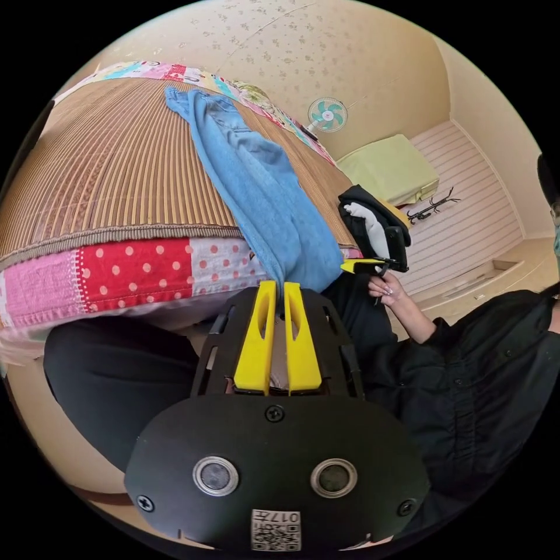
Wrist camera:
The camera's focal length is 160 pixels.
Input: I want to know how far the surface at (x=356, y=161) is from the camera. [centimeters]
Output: Maybe 186.6 centimeters.
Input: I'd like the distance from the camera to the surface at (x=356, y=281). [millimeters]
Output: The depth is 546 millimeters.
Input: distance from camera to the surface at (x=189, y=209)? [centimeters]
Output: Around 14.7 centimeters.
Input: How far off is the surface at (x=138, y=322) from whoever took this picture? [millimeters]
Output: Maybe 157 millimeters.
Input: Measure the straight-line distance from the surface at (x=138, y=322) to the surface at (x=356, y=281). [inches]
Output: My estimate is 23.2 inches.
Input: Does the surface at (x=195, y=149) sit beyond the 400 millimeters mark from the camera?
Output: no
